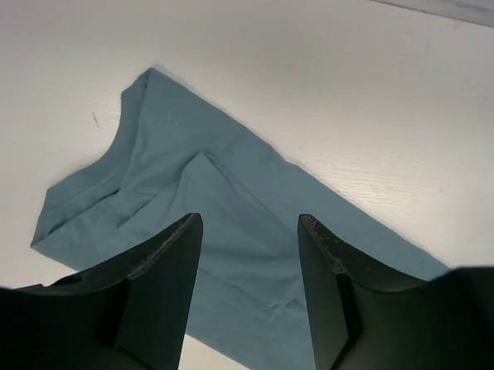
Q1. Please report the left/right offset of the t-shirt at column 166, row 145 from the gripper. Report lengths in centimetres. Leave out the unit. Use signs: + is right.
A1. -10

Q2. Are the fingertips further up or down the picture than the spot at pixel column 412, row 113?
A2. down

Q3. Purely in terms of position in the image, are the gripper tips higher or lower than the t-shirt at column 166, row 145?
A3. lower

